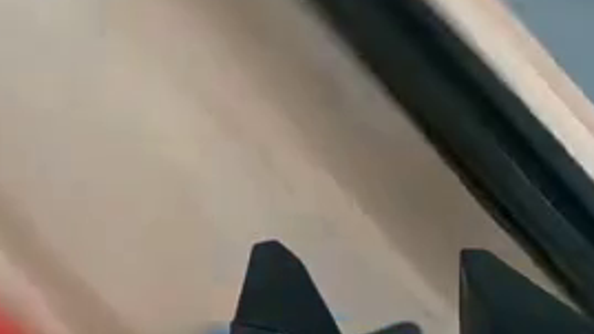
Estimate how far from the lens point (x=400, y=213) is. Approximately 0.183 meters.
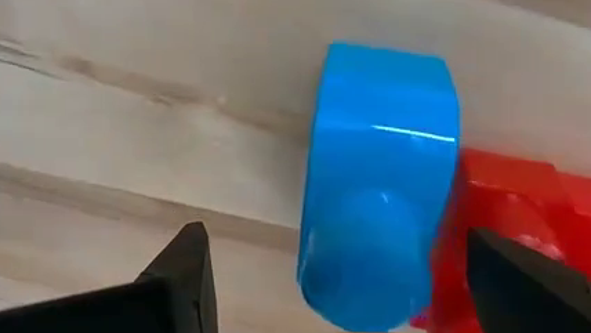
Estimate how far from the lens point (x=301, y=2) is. Approximately 0.114 meters.
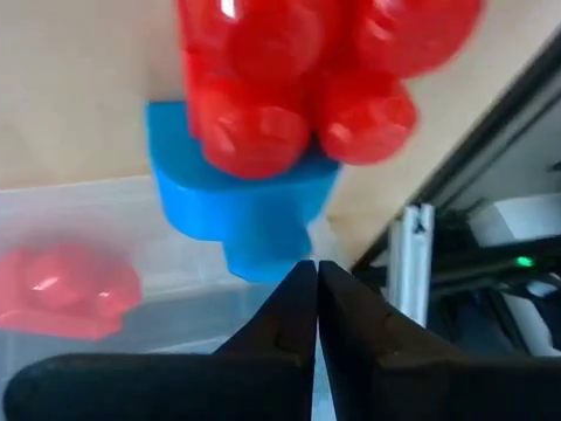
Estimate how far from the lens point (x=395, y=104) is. Approximately 0.095 meters.
